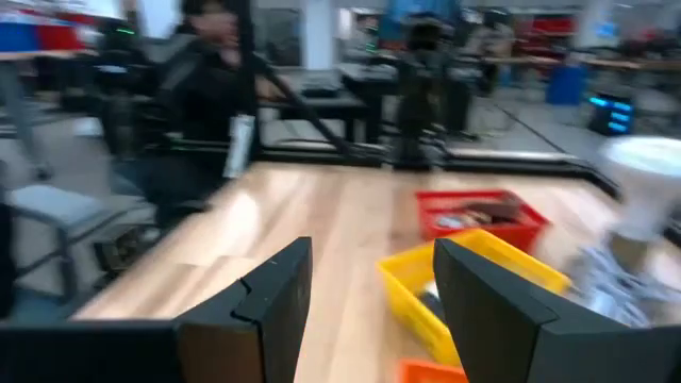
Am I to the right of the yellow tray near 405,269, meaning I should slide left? Nope.
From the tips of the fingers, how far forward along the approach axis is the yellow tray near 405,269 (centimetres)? 22.4
